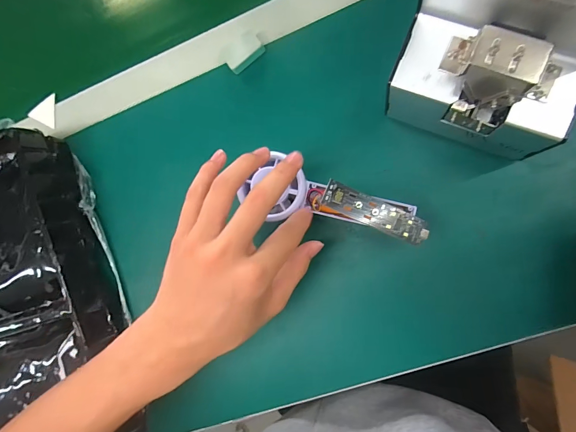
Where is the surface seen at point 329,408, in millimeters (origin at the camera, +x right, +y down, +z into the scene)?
(45, 203, 354)

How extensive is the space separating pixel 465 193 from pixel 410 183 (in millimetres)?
49

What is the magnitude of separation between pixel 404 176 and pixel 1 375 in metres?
0.465

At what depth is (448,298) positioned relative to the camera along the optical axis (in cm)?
30.4

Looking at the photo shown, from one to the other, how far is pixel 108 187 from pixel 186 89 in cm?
14.1

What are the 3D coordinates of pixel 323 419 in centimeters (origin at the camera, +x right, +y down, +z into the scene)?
(3.7, 20.6, 33.9)

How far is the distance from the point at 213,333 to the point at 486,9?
28.2 cm

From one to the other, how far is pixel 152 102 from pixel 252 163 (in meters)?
0.204

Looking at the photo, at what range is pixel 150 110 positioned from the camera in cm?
38.4

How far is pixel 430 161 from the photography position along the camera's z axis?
0.303m

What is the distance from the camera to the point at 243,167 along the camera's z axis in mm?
238

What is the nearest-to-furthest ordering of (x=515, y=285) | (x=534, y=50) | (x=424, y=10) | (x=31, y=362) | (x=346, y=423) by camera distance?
(x=534, y=50), (x=424, y=10), (x=515, y=285), (x=346, y=423), (x=31, y=362)

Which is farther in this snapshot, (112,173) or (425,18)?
(112,173)

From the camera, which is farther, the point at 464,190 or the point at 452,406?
the point at 452,406

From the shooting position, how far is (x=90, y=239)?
0.371 m

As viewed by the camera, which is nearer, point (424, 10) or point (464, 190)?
point (424, 10)

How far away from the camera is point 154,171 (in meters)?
0.394

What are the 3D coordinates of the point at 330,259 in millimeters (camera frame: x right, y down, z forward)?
(43, 43, 330)

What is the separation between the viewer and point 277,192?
23.3 centimetres

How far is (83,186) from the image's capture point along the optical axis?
15.17 inches

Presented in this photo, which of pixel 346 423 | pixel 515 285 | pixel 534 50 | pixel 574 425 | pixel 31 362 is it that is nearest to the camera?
pixel 534 50

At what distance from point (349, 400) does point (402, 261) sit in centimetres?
17.0

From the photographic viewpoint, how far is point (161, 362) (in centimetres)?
23.8
